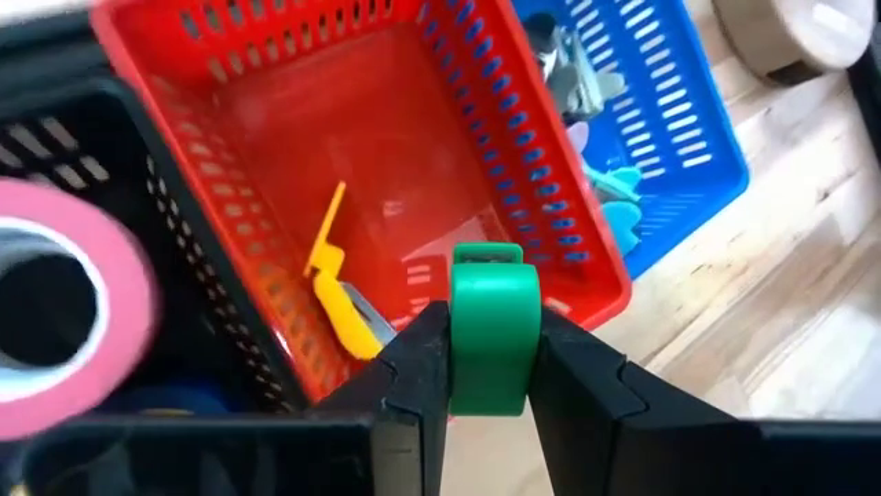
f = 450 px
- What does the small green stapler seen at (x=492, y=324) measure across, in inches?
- 0.7in
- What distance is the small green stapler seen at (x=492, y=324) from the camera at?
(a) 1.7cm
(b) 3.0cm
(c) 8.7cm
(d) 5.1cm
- c
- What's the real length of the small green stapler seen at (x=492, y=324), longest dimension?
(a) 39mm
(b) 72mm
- a
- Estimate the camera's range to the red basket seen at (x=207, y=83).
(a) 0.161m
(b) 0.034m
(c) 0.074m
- a
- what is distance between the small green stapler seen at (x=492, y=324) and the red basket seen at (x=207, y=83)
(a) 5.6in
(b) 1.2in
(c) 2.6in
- a
